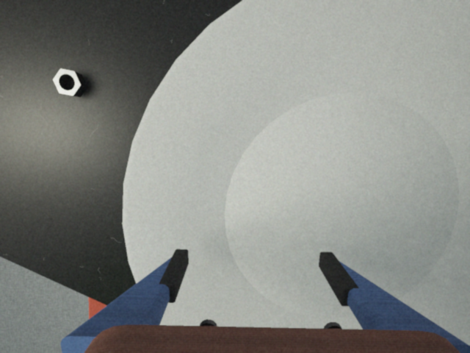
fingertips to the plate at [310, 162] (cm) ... right: 3.5; up: 4.7; forward: 2.7
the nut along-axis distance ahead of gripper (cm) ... 2.5
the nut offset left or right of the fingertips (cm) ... left: 10.6
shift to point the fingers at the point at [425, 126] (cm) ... right: 10.3; up: 6.9
